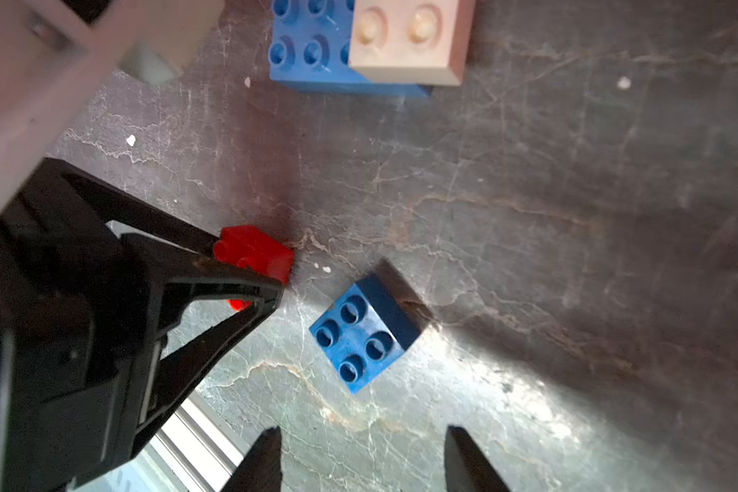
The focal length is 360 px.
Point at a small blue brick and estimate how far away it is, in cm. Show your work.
Location: (365, 332)
Edges: (329, 358), (397, 305)
Span in pixels = √((397 - 329)² + (358 - 305)²) = 86 px
Real span ≈ 3.5 cm
Depth = focal length × real span / span in pixels = 360 × 3.5 / 86 = 14.7 cm
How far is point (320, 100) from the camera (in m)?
0.16
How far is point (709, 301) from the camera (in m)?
0.11
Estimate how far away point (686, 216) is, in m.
0.11
